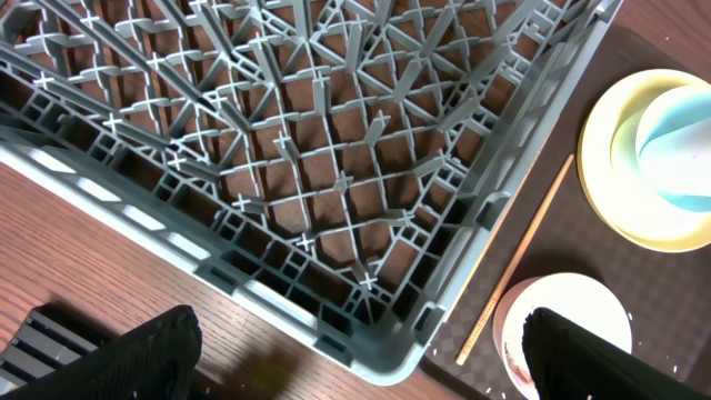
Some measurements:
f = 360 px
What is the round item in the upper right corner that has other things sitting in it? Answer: A pale yellow plate or bowl
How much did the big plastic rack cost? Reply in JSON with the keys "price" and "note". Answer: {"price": null, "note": "The photo doesn't show what the rack cost."}
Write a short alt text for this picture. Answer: Gray dish rack and tableware on a wooden surface, seen from above
In gripper-forward terms, how far away is the chopstick at (517, 261) from the tips? Answer: 221 mm
